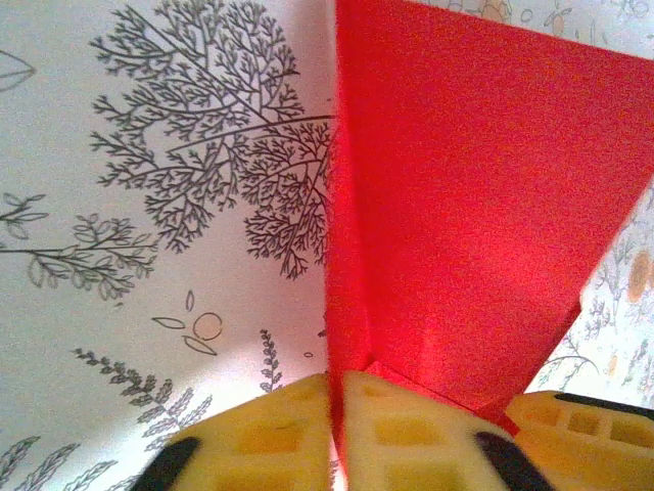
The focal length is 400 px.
Question: what is distance of the spot at pixel (x=528, y=449) to the camera
I need it in m.
Answer: 0.123

Question: Under 0.2 m from the camera, the spot at pixel (x=313, y=134)?
Answer: Yes.

Question: What is the depth value of the red paper located at (x=471, y=205) (m)?
Answer: 0.111

Question: Depth reading at the spot at pixel (x=528, y=96) (m)?
Answer: 0.099

